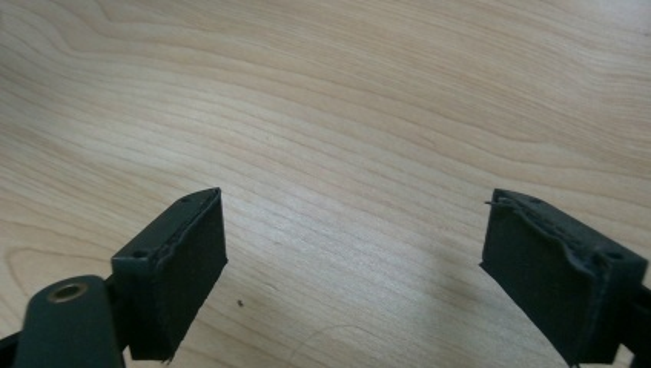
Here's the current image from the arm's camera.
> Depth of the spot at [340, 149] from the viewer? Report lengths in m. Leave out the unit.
0.137
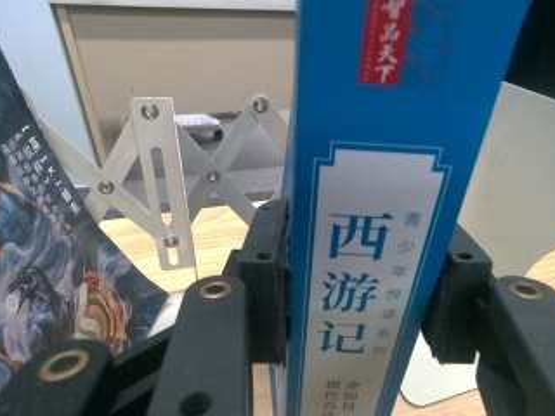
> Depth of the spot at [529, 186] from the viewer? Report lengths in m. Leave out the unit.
0.217
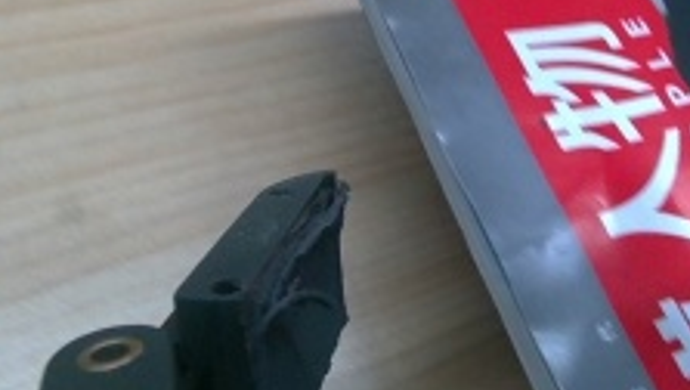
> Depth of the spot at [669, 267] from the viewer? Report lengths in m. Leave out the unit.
0.112
